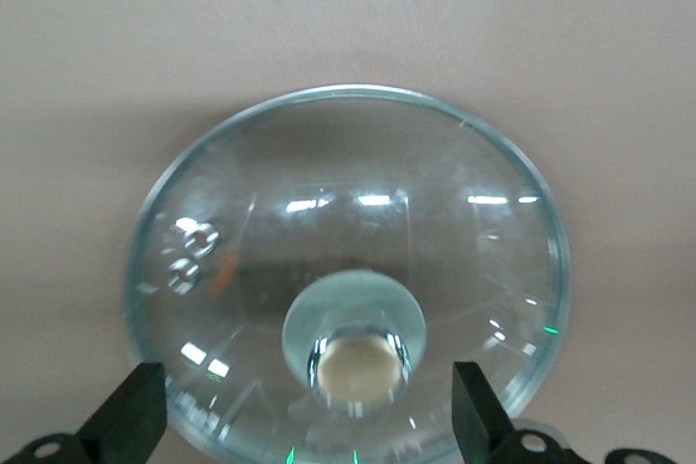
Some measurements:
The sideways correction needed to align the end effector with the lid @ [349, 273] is 14 mm to the right.
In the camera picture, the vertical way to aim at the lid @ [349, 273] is up.
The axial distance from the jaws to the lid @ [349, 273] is 92 mm.
